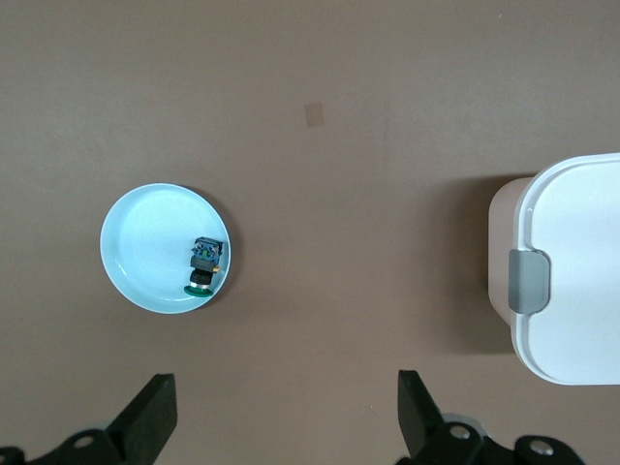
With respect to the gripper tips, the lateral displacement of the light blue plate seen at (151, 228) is 22 centimetres to the left.
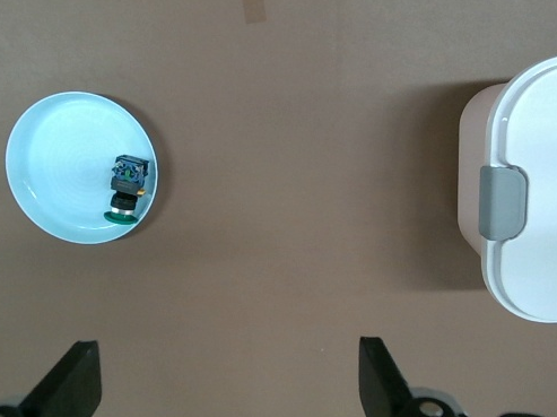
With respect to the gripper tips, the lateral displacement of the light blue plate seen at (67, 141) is 23 centimetres to the left.
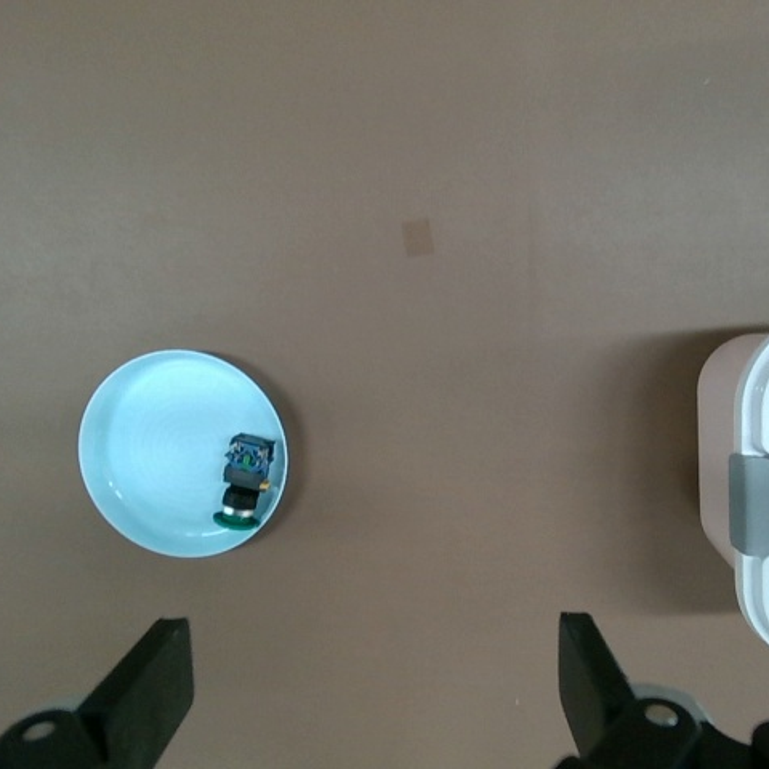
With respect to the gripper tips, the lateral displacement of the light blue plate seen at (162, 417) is 22 centimetres to the left.
